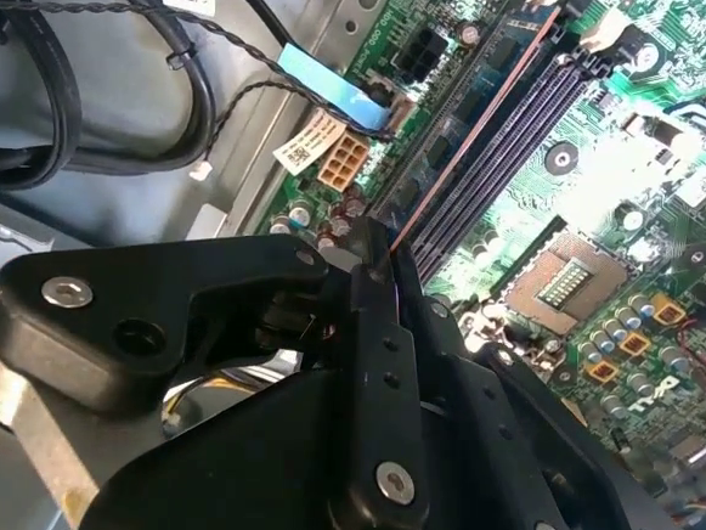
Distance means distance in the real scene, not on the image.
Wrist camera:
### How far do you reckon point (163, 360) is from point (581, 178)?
around 159 mm

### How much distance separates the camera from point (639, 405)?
around 231 mm

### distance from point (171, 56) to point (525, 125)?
around 118 mm

